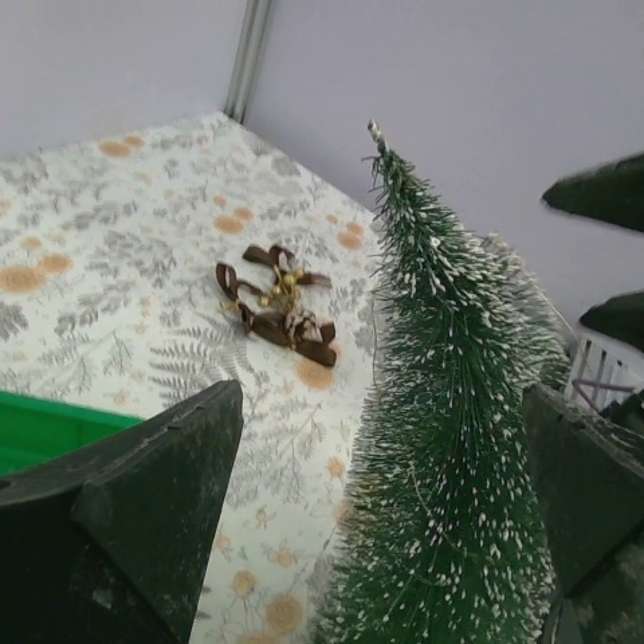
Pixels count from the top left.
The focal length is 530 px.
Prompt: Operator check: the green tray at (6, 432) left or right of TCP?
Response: left

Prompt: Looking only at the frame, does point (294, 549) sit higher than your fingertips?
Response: no

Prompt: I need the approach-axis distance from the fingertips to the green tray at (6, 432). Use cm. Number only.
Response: 11.0

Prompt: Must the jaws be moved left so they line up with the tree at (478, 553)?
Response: no

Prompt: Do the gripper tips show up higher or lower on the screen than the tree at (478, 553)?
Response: higher

